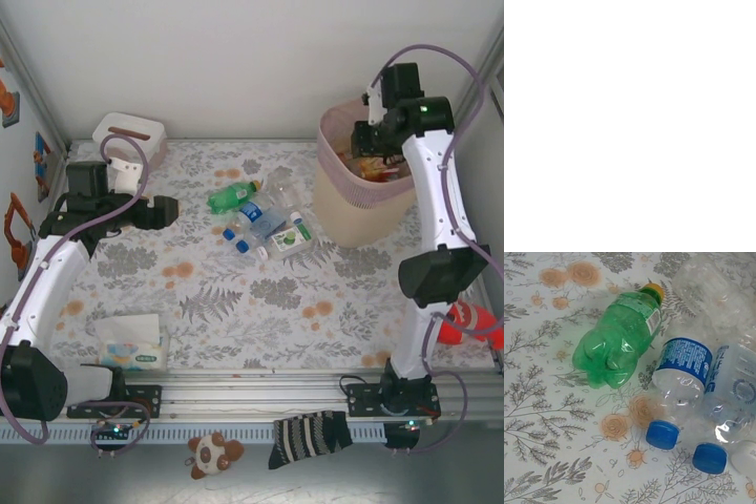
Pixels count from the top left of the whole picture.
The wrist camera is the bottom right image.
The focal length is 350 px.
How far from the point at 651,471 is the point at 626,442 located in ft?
0.128

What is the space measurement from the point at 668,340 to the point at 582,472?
0.547ft

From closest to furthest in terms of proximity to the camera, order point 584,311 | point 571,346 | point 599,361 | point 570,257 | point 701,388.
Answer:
point 599,361 → point 701,388 → point 571,346 → point 584,311 → point 570,257

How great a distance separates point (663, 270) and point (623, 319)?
0.174 metres

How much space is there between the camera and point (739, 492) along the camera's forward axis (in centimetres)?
36.8

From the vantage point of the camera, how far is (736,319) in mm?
451

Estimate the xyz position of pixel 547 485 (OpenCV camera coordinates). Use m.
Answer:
(-0.076, 0.099, 0.313)

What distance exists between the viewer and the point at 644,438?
0.363 meters

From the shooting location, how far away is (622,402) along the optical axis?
0.374 meters

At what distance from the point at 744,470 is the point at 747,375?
0.102 meters

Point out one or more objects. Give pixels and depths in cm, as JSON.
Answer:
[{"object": "green bottle", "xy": [619, 339], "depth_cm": 32.7}, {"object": "blue-capped bottle", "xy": [680, 375], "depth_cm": 34.9}]

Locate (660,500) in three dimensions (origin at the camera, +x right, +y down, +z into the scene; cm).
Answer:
(3.1, 12.1, 33.8)

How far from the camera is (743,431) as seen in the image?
0.355 m

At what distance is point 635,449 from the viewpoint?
0.354 meters

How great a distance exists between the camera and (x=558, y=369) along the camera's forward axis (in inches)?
14.52

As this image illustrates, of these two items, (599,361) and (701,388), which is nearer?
(599,361)

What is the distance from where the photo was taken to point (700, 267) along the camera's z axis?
461 millimetres

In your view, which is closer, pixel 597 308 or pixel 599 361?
pixel 599 361
